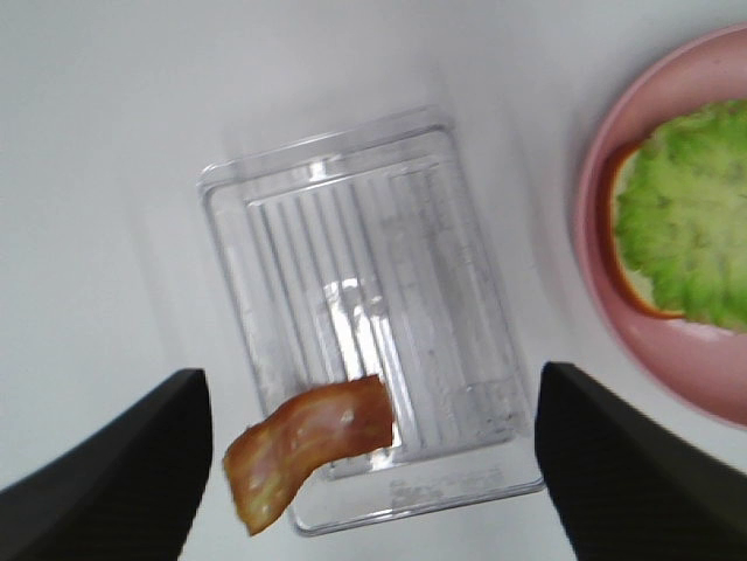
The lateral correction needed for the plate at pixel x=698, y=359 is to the right.
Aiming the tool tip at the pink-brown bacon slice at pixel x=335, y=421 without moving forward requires 18 mm to the left and 134 mm down.
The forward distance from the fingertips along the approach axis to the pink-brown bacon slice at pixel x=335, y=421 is 174 mm.
